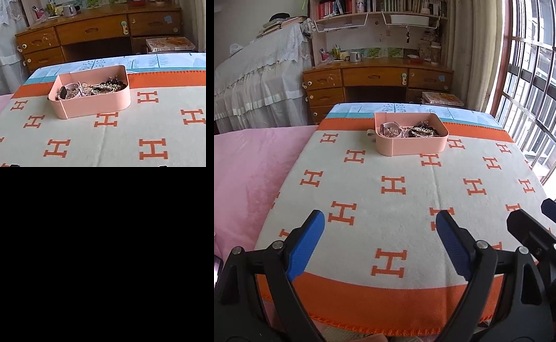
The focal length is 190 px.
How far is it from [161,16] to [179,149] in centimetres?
103.9

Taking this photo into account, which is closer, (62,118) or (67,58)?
(62,118)

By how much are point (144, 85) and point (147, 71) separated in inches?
2.92

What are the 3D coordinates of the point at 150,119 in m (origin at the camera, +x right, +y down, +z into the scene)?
(0.093, 0.068, 0.359)

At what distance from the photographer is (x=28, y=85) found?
610mm

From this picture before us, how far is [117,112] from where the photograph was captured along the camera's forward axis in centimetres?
39.7

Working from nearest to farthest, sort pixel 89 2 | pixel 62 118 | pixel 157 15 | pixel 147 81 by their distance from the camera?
pixel 62 118 < pixel 147 81 < pixel 157 15 < pixel 89 2

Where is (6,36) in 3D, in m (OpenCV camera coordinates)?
(-0.771, -0.419, 1.386)

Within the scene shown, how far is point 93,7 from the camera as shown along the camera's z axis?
165.0cm

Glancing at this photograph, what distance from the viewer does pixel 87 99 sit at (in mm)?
394

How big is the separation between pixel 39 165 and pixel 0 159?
3.99 inches

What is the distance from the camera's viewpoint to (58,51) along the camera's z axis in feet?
4.53

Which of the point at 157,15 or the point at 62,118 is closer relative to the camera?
the point at 62,118

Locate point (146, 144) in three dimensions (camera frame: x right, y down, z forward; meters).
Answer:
(0.075, 0.101, 0.307)

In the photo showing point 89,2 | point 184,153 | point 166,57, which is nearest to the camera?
point 184,153

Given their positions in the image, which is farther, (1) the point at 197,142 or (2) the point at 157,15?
(2) the point at 157,15

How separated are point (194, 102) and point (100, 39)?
44.66 inches

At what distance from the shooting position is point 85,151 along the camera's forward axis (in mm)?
317

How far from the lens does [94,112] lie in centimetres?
40.6

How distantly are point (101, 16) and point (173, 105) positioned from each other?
96.7cm

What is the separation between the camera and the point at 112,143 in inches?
12.78

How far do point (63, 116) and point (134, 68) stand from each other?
0.27 m

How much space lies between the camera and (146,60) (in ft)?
1.97
